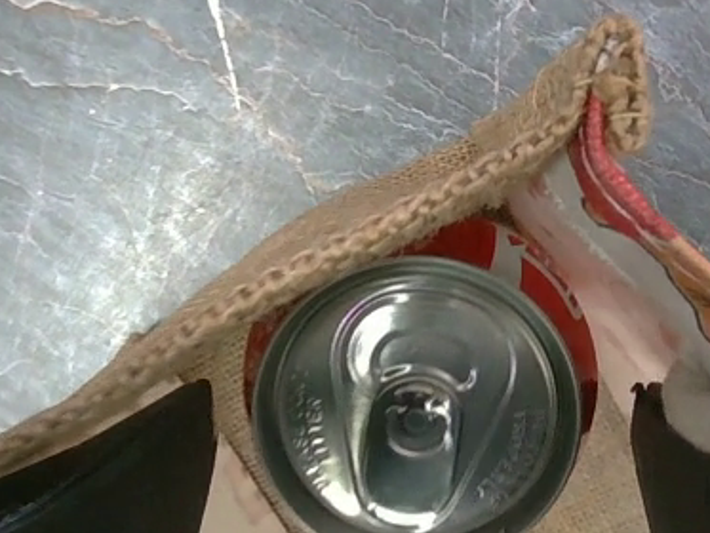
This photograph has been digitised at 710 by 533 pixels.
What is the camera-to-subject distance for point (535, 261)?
0.126 metres

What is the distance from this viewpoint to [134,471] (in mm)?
110

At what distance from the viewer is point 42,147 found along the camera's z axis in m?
0.239

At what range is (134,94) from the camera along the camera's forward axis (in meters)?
0.233

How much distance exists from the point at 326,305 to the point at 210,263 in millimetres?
122

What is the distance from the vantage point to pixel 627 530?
232 mm

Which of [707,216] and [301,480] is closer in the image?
[301,480]

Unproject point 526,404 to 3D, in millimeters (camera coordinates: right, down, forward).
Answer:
(29, 23, 120)

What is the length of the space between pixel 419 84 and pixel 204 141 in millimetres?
67

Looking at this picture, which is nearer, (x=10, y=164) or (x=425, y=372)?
(x=425, y=372)

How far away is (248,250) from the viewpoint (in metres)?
0.235

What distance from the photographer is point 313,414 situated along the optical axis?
12.5 cm

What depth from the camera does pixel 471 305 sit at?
11.9 centimetres

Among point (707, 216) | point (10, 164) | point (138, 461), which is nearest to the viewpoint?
point (138, 461)

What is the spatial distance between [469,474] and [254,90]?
0.146 metres

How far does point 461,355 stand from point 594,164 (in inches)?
1.66

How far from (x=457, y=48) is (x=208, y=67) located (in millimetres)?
74

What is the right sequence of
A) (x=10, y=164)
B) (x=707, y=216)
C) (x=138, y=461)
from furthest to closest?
1. (x=10, y=164)
2. (x=707, y=216)
3. (x=138, y=461)

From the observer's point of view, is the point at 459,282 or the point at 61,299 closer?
the point at 459,282

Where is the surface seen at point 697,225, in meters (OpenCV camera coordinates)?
(0.104, -0.013, 0.218)

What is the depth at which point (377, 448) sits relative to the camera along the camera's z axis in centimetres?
12.2

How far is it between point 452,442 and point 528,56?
137 millimetres

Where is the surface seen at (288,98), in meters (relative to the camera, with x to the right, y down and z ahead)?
(-0.019, -0.050, 0.228)
